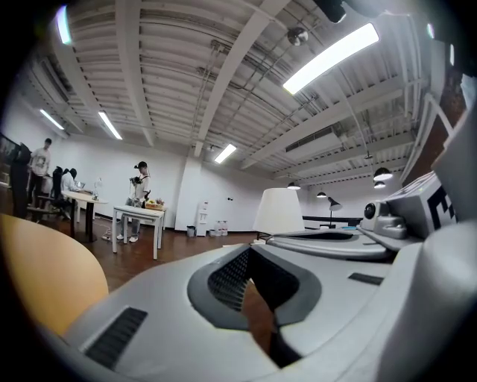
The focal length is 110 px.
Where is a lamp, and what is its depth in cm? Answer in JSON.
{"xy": [279, 214], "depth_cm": 37.5}
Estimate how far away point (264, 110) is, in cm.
192.8
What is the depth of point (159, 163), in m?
3.00
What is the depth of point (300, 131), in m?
2.12
